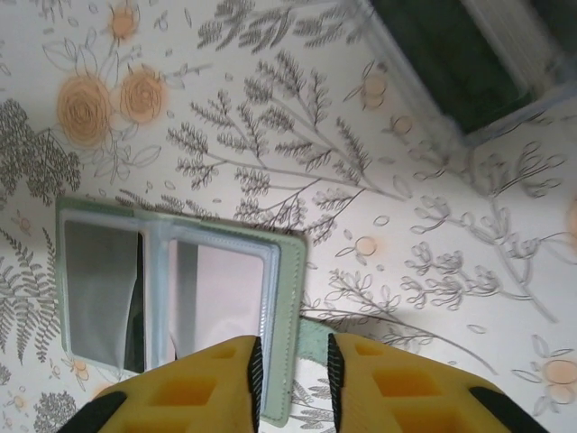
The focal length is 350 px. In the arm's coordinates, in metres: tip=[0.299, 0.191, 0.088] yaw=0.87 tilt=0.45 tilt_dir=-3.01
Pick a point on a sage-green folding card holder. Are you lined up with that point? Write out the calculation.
Sage-green folding card holder: pixel (151, 280)
Where the gripper would land: (348, 269)
Gap right in the picture ≈ -0.111 m
Gap up in the picture ≈ -0.014 m
Picture right, in the arm's axes = (cos(yaw), sin(yaw)) = (cos(0.87), sin(0.87)) = (0.645, 0.764)
Picture up, in the arm's axes = (-sin(yaw), cos(yaw)) = (-0.764, 0.645)
Move = gap right × picture right + gap up × picture up = -0.111 × (0.645, 0.764) + (-0.014) × (-0.764, 0.645) = (-0.061, -0.094) m
Goal = tip + move = (0.299, 0.191) + (-0.061, -0.094) = (0.238, 0.097) m
Length of the move = √((-0.061)² + (-0.094)²) = 0.112 m
Lined up (within 0.02 m)? 0.112 ≥ 0.02, so no
